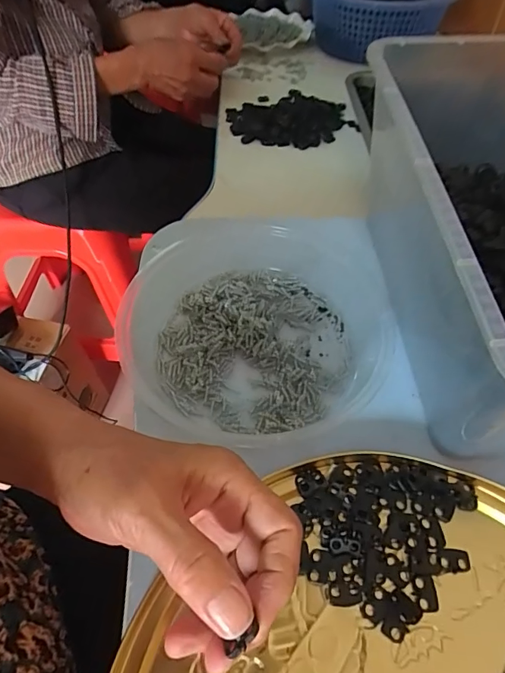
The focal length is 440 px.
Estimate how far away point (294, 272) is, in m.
0.326
